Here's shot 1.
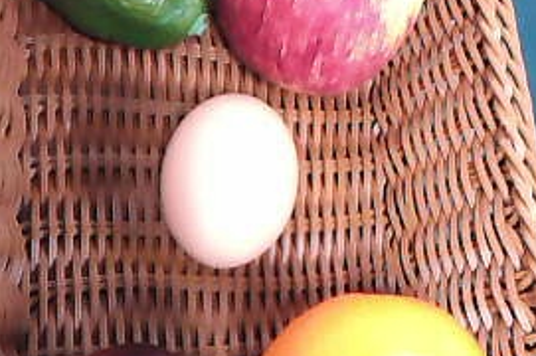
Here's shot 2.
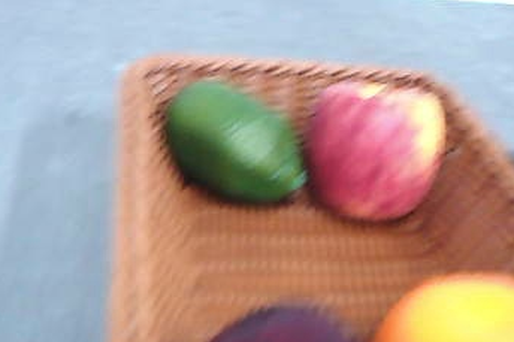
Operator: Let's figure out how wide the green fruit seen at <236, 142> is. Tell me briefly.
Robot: I'd estimate 5.5 cm.
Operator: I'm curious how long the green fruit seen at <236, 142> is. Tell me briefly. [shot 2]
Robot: 8.4 cm or so.
